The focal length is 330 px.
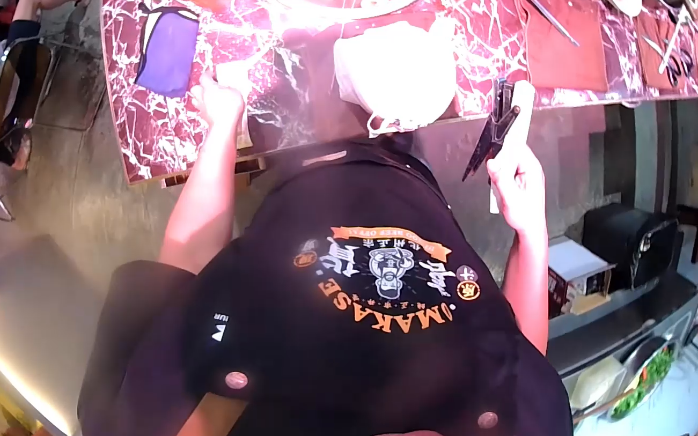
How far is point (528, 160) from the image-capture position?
0.355 meters

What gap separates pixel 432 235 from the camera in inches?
13.07

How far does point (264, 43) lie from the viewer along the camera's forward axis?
0.557 meters

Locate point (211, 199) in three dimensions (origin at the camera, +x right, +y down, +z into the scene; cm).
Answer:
(-18.8, -2.3, 42.5)

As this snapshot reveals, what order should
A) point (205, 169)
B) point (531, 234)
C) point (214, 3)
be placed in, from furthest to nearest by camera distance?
point (214, 3), point (205, 169), point (531, 234)

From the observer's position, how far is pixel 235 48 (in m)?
0.558

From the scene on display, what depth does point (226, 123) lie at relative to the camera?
48.8 centimetres

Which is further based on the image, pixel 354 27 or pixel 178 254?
pixel 354 27

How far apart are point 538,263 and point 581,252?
1.317 m

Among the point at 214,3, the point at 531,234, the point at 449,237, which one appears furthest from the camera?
the point at 214,3

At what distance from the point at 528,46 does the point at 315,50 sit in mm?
448

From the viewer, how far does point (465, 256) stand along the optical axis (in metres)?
0.309

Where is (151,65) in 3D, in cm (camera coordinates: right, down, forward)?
(-40.4, -31.4, 54.1)

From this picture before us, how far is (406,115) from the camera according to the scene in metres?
0.434

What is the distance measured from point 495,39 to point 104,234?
1845 mm

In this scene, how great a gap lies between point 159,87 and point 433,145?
107.8cm

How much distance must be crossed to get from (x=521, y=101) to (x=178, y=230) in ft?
1.474

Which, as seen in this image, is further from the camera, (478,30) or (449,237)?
(478,30)

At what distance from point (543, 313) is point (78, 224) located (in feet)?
6.452

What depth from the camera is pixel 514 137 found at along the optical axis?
341 millimetres

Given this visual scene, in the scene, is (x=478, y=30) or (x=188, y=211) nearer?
(x=188, y=211)

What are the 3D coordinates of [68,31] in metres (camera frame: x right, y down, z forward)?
(-1.504, -0.996, 1.076)

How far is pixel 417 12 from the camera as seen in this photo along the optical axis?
537 millimetres
